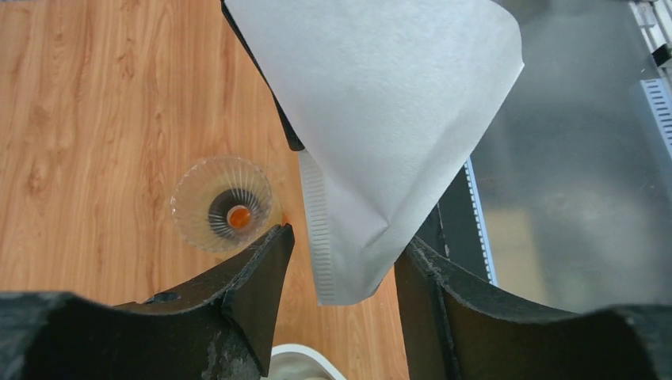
How far laterally do the gripper fingers have to travel to be aligned with the paper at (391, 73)? (in mm) Leave out the unit. Positive means right.
=> +15
how far till the fingertips are even with the filter
(in mm) Leave out the unit.
=> 151
The paper is how far from the camera? (in mm) Leave out the unit.
=> 98
Would the gripper have to move left or right to meet the filter?
=> left
